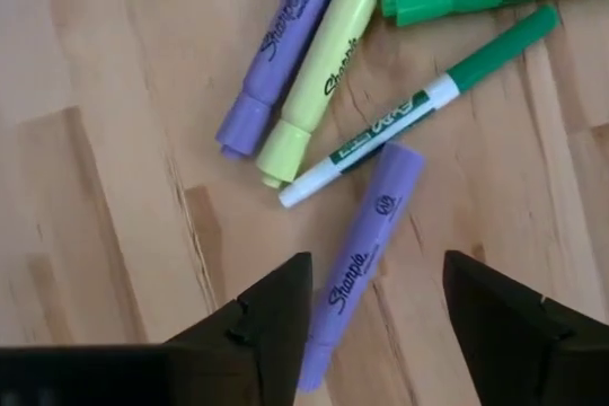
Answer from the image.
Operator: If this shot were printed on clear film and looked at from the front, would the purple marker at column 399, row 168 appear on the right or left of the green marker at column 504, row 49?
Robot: Left
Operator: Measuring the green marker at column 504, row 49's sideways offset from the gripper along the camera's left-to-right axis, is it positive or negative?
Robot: Positive
